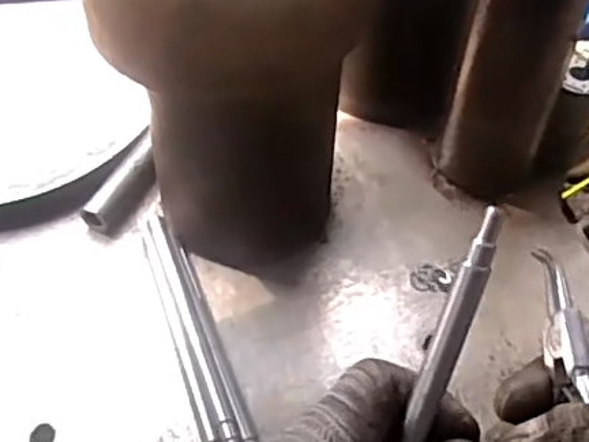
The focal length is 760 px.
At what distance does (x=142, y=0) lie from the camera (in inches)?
12.55

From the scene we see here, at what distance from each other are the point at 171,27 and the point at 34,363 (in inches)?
8.86

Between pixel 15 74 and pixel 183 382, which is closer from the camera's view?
pixel 183 382

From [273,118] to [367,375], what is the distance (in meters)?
0.152

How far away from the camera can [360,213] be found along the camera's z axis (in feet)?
1.677

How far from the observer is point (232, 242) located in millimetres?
474

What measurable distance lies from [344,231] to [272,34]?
194 millimetres

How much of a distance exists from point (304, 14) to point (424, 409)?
0.173 m

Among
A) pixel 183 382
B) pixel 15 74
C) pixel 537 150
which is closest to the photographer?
pixel 183 382

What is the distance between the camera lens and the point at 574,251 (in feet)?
1.642

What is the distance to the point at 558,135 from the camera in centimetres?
51.0

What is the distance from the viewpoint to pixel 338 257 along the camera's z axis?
48.9 centimetres

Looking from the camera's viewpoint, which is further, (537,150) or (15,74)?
(15,74)

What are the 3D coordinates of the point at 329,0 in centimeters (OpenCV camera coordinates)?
(1.5, -9.8, 33.5)

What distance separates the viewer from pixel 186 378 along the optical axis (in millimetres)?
428

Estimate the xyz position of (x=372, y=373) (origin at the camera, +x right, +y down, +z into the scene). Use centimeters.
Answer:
(3.1, 6.0, 31.2)

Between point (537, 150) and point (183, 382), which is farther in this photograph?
point (537, 150)

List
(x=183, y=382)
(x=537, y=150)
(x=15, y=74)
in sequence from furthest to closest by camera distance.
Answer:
(x=15, y=74) → (x=537, y=150) → (x=183, y=382)

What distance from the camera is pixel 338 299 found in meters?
0.468

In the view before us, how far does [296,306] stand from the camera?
465 mm

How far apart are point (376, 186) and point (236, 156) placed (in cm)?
14.2

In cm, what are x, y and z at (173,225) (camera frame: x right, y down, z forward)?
(-7.7, 0.3, 48.2)

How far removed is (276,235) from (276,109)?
10.6cm
